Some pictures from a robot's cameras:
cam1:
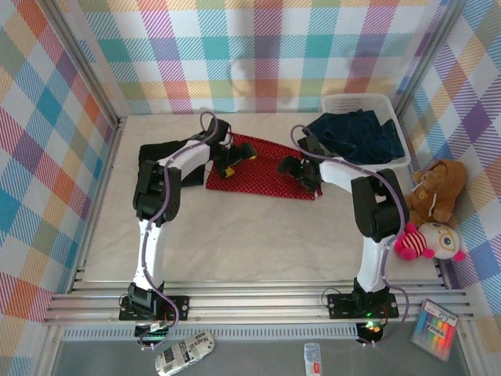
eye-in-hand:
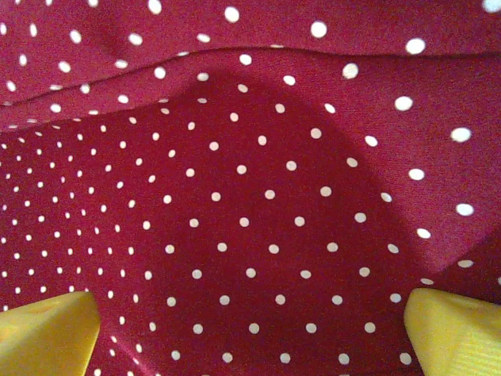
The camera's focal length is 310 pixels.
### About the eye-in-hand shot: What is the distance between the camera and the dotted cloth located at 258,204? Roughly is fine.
That's 11 centimetres.

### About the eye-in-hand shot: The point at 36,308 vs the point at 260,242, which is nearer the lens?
It's the point at 36,308.

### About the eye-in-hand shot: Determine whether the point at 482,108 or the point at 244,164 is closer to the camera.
Pretty sure it's the point at 482,108.

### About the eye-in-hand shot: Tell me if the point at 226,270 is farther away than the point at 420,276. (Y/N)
Y.

